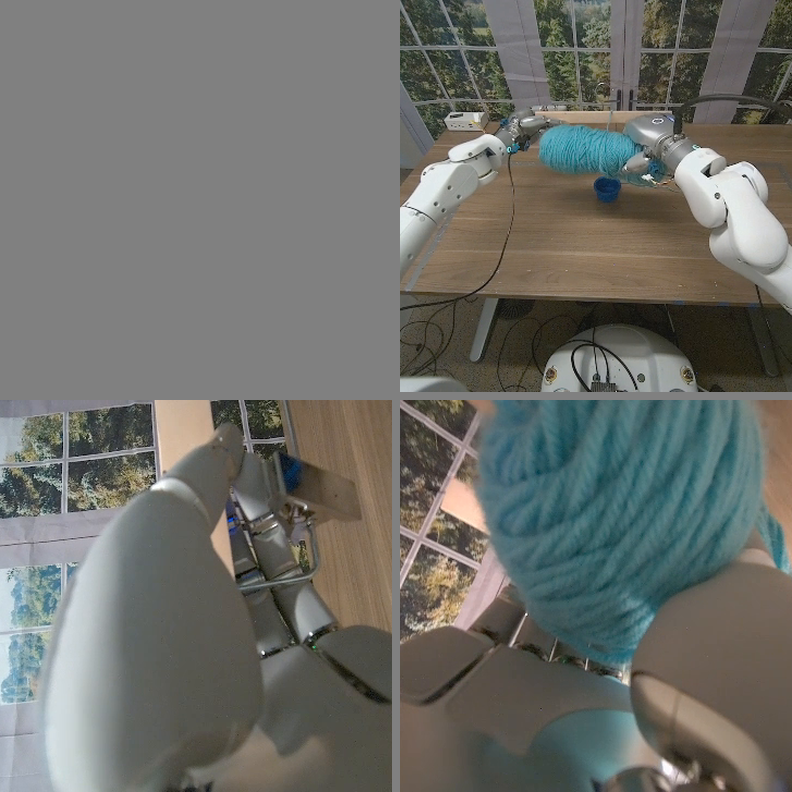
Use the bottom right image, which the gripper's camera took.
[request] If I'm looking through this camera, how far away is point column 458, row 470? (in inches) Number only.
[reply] 20.4
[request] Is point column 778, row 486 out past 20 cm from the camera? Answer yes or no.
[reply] yes
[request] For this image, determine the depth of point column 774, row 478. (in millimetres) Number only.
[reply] 351
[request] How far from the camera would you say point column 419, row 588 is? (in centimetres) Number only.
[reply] 50.5
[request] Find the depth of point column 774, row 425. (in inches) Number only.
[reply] 11.3
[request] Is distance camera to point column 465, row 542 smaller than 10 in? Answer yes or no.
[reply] no
